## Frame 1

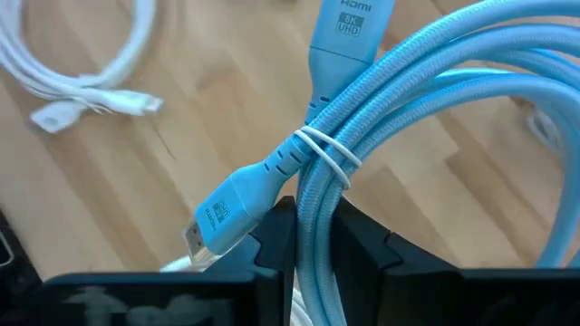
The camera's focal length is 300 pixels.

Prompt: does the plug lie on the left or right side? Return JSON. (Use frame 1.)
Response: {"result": "left"}

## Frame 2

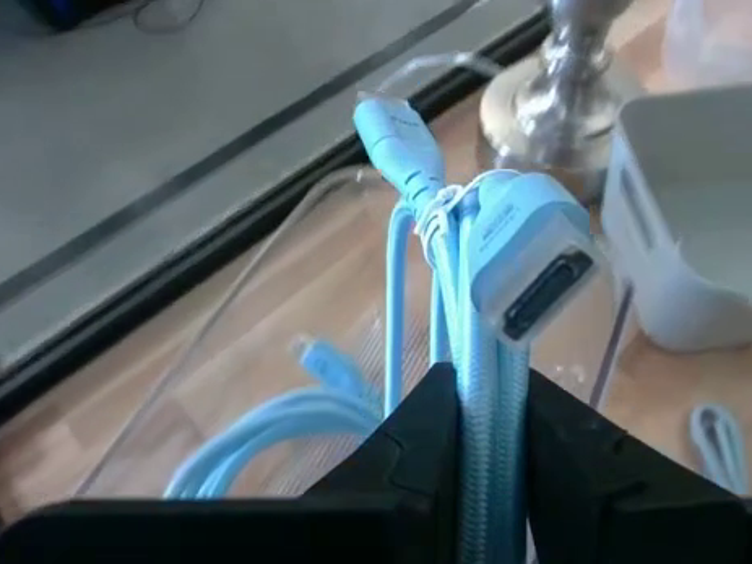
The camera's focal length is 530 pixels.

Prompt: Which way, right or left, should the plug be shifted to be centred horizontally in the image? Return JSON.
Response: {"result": "left"}

